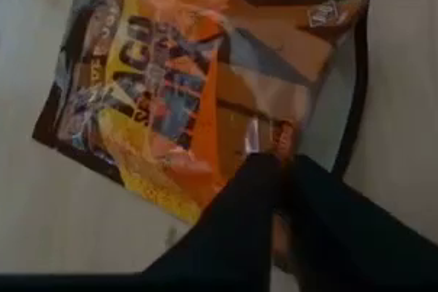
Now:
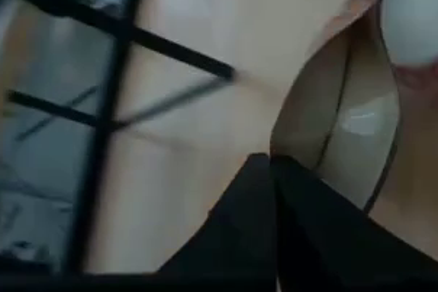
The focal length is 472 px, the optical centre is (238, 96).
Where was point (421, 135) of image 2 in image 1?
hidden
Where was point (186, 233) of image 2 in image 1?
out of view
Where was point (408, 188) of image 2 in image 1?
hidden
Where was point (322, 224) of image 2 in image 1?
on the gripper
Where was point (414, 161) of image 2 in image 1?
hidden
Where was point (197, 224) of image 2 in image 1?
out of view
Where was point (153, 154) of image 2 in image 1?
out of view
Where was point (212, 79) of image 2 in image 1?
out of view
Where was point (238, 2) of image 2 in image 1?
out of view
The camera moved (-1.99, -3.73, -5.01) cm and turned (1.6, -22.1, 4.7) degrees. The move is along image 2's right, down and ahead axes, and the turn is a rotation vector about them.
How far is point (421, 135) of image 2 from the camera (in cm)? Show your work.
Match in image 1: hidden, so can't triangulate
Depth by eye ≈ 19.4 cm
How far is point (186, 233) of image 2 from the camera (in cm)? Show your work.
Match in image 1: out of view, so can't triangulate
Depth by eye ≈ 31.0 cm
